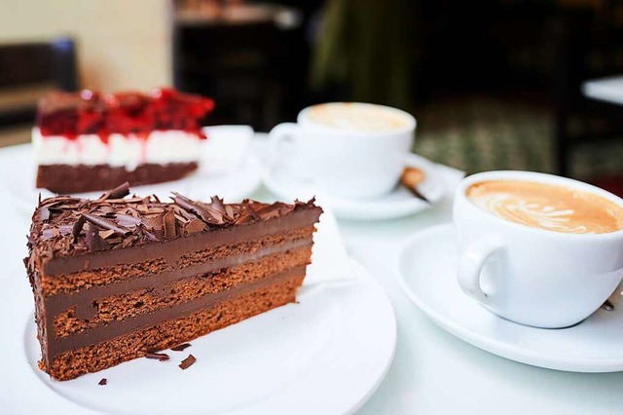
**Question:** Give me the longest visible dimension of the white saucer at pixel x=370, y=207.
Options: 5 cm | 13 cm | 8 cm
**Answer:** 13 cm

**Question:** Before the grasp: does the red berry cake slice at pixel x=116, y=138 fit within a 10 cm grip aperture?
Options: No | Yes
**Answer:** Yes

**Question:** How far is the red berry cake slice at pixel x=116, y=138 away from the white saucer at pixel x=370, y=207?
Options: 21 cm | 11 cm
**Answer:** 21 cm

